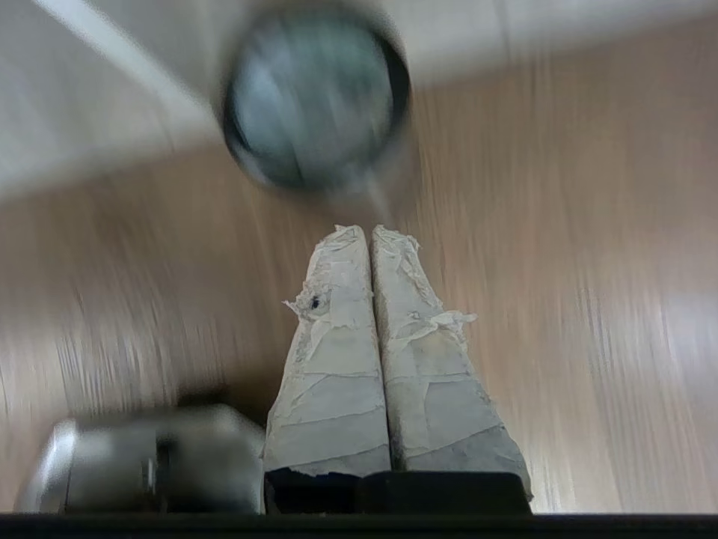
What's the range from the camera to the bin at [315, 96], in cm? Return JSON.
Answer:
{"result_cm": 56.7}
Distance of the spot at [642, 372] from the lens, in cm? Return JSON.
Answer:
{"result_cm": 76.5}
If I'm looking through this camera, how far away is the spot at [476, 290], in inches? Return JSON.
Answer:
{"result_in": 31.4}
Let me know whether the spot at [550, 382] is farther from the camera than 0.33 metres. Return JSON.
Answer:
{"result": true}
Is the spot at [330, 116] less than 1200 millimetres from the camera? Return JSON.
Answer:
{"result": true}
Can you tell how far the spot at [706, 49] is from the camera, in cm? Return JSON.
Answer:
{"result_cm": 79.0}
